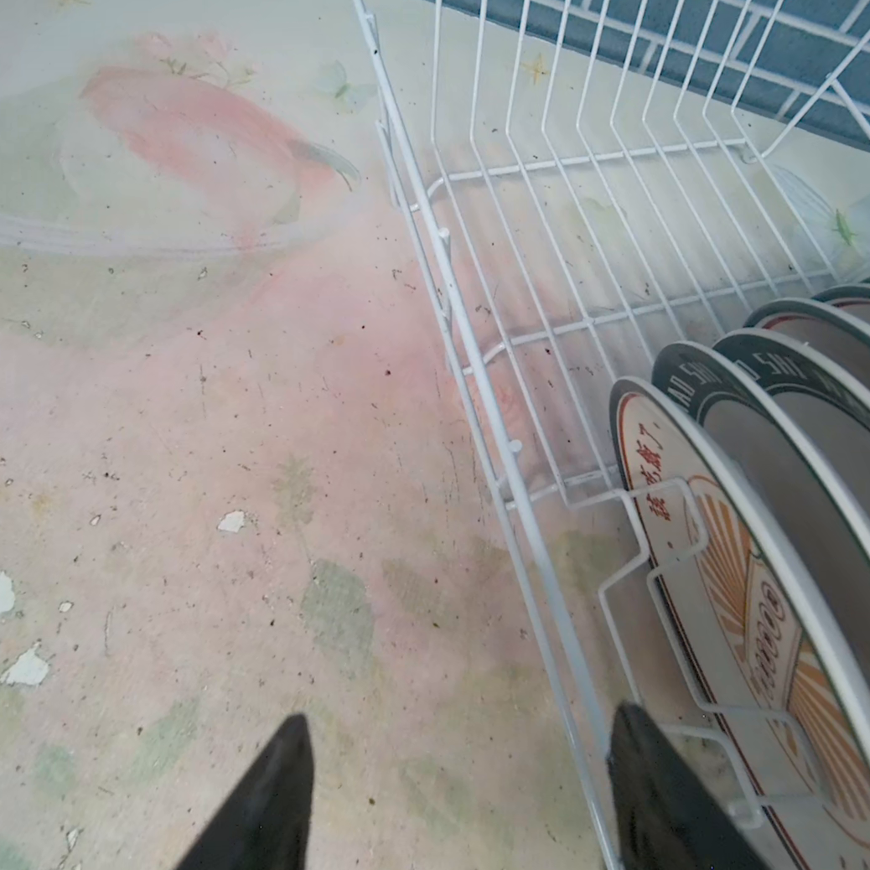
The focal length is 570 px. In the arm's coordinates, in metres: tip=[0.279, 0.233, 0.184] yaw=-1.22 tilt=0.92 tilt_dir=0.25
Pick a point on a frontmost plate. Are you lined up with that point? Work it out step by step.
Frontmost plate: pixel (781, 665)
Where the gripper would land if lowered vertically: (400, 721)
Error right in the picture: about 0.105 m
Error up in the picture: about 0.014 m
Picture right, in the arm's axes = (cos(yaw), sin(yaw)) = (cos(-1.22), sin(-1.22)) = (0.344, -0.939)
Picture up, in the arm's axes = (-sin(yaw), cos(yaw)) = (0.939, 0.344)
Move = error right * picture right + error up * picture up = 0.105 * (0.344, -0.939) + 0.014 * (0.939, 0.344) = (0.049, -0.094) m
New position = tip + move = (0.279, 0.233) + (0.049, -0.094) = (0.328, 0.139) m
Distance to move = sqrt(0.049^2 + (-0.094)^2) = 0.106 m
Lined up (within 0.02 m)? 0.106 >= 0.02, so no
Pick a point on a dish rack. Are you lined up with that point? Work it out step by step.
Dish rack: pixel (603, 200)
Where the gripper would land if lowered vertically: (400, 721)
Error right in the picture: about 0.129 m
Error up in the picture: about 0.297 m
Picture right, in the arm's axes = (cos(yaw), sin(yaw)) = (cos(-1.22), sin(-1.22)) = (0.344, -0.939)
Picture up, in the arm's axes = (-sin(yaw), cos(yaw)) = (0.939, 0.344)
Move = error right * picture right + error up * picture up = 0.129 * (0.344, -0.939) + 0.297 * (0.939, 0.344) = (0.323, -0.019) m
New position = tip + move = (0.279, 0.233) + (0.323, -0.019) = (0.602, 0.214) m
Distance to move = sqrt(0.323^2 + (-0.019)^2) = 0.324 m
Lined up (within 0.02 m)? 0.324 >= 0.02, so no
